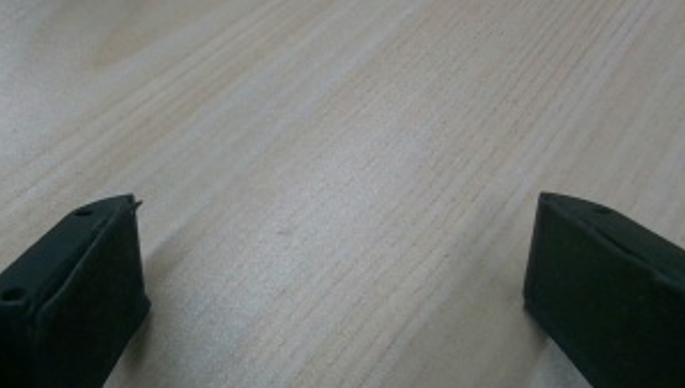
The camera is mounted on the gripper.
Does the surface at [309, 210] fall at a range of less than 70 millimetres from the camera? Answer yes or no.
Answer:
no
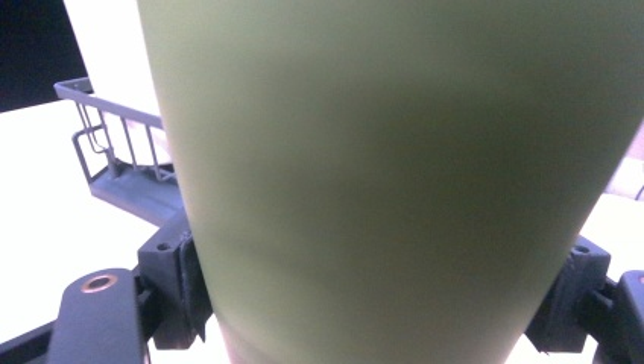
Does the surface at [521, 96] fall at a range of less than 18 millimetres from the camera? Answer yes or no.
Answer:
no
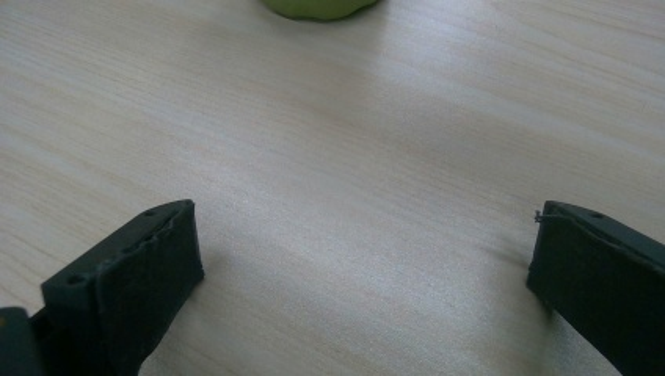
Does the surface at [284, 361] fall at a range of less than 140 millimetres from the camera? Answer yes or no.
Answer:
yes
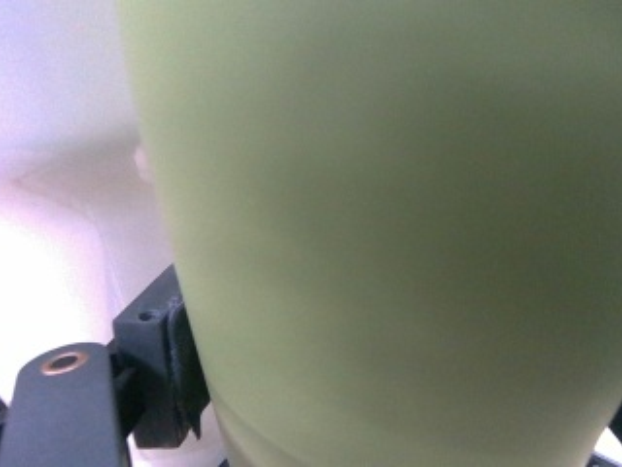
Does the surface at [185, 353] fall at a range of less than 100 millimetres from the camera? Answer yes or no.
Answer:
yes
